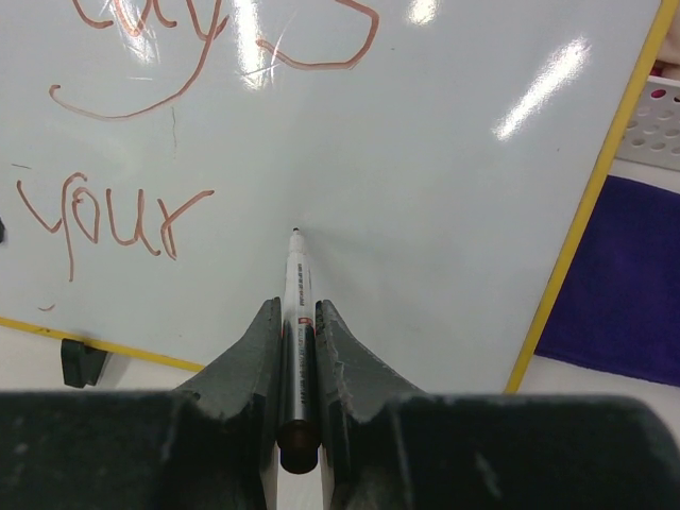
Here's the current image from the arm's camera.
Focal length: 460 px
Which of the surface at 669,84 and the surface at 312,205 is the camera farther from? surface at 669,84
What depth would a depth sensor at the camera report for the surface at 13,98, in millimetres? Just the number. 217
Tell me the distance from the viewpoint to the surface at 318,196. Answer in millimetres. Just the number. 219
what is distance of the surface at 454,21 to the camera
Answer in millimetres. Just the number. 186
